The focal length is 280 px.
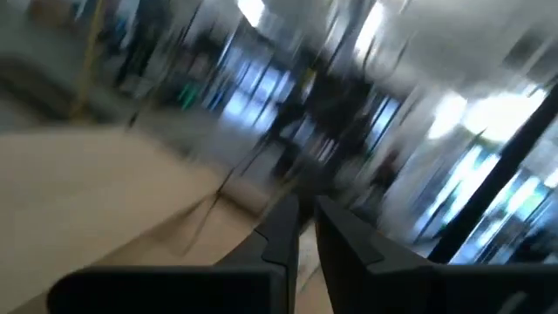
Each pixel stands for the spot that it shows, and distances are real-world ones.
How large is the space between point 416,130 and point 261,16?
8.097 ft

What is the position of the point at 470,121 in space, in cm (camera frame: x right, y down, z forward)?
(213.9, -43.0, 316.9)

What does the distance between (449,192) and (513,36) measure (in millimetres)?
1852

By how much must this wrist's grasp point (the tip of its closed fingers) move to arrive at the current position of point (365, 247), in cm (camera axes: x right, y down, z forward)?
(1.0, 0.1, -4.4)

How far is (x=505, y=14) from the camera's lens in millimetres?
3095

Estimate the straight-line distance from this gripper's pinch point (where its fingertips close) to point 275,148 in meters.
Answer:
3.520

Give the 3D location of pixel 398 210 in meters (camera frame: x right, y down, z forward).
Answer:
(1.371, 0.595, 3.286)

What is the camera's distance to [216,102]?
3911mm

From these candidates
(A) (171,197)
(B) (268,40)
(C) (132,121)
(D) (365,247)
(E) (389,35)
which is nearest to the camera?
(D) (365,247)

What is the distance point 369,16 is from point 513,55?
5.404 ft

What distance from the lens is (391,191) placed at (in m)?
3.301

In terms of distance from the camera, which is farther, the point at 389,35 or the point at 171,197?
the point at 389,35

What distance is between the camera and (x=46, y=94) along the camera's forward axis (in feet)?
8.375

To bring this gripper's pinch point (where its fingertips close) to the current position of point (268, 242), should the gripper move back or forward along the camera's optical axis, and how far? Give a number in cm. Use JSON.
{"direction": "back", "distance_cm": 4.2}

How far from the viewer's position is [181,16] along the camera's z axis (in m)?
3.914

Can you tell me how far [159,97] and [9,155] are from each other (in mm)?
4163

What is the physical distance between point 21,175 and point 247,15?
4.040 m

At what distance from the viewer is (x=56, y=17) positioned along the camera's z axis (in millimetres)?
3778

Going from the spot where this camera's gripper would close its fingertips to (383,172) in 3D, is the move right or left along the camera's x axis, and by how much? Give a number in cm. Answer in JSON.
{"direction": "right", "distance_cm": 118.7}

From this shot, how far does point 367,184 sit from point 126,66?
3.705m

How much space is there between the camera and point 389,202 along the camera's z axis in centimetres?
330.7

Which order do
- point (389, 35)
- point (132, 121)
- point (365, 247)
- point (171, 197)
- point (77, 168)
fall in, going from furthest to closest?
point (389, 35) → point (132, 121) → point (171, 197) → point (77, 168) → point (365, 247)

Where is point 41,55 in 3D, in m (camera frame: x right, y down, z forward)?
(-2.858, -1.241, 3.326)

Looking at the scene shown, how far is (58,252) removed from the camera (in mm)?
203

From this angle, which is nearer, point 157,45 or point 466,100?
point 466,100

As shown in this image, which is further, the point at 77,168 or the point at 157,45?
the point at 157,45

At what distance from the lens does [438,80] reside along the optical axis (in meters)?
3.256
